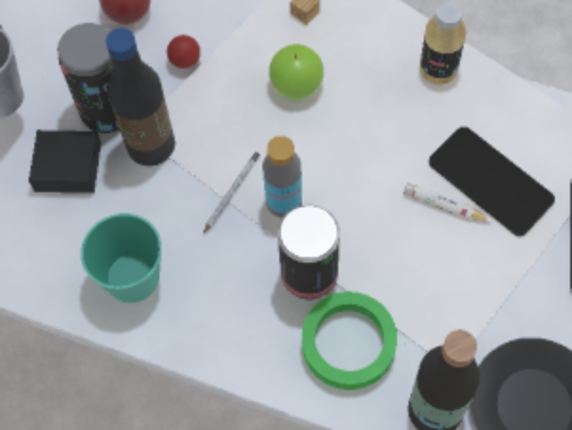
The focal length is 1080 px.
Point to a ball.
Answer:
(183, 52)

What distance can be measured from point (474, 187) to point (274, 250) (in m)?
0.25

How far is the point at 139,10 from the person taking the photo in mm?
1361

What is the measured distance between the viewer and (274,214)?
127.4 cm

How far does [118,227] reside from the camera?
1.21m

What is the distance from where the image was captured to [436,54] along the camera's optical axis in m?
1.29

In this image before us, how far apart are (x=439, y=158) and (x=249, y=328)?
0.31 metres

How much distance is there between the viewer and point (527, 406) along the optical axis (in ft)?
3.86

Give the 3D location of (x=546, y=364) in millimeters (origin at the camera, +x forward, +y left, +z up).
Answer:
(1191, -287, -164)

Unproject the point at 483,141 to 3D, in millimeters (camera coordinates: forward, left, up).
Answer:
(1302, -241, 89)

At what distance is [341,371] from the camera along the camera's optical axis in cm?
117.5

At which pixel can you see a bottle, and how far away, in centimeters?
(282, 175), 118.2 centimeters

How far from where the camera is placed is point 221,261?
1.26 m

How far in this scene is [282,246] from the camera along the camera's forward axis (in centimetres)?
113.3
